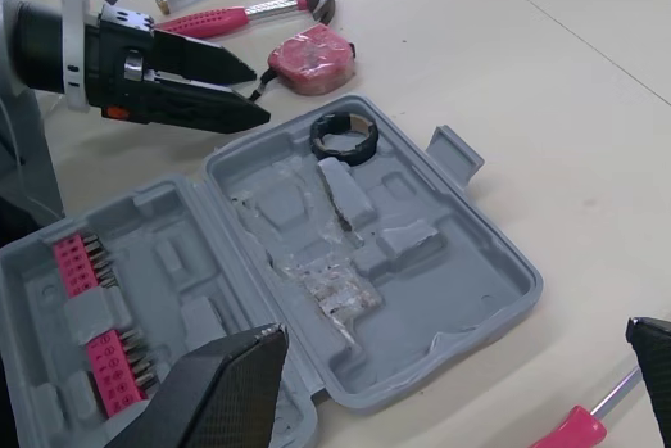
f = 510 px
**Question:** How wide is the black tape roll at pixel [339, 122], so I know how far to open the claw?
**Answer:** 4.3 cm

